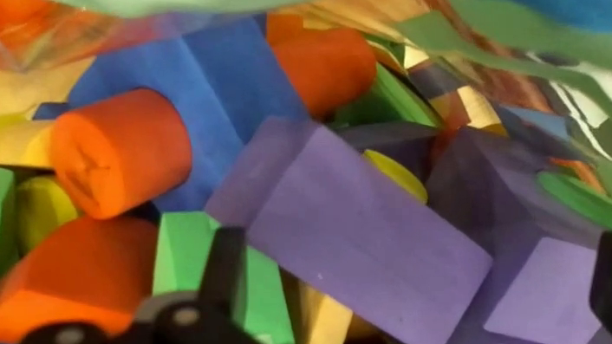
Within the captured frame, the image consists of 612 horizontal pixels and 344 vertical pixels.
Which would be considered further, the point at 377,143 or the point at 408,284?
the point at 377,143

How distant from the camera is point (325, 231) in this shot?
17.4 centimetres

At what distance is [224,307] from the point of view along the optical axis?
121 millimetres

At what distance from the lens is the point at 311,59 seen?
275 millimetres

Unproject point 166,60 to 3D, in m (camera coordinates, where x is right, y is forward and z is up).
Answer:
(-0.046, 0.210, 0.037)

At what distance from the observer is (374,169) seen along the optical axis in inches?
6.91

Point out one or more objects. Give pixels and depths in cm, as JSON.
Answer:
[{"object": "orange cylinder", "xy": [122, 152], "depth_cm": 19.8}, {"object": "purple block", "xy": [357, 230], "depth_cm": 17.7}, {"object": "blue block", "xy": [218, 83], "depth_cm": 20.4}, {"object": "green block", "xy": [266, 291], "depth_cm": 19.9}]

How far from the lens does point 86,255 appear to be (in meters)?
0.20

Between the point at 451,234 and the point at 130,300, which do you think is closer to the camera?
the point at 451,234

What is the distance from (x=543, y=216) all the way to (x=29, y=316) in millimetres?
160

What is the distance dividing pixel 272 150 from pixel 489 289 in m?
0.08

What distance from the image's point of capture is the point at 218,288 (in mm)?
126

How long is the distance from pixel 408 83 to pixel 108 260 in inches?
7.63

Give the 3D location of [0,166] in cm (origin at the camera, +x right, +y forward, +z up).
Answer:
(-11.2, 23.2, 0.2)

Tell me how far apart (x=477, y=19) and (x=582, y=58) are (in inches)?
0.84

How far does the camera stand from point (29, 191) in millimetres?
239

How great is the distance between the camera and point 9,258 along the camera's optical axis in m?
0.23

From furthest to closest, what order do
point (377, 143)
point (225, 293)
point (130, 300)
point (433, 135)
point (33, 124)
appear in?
point (433, 135) > point (377, 143) > point (33, 124) > point (130, 300) > point (225, 293)
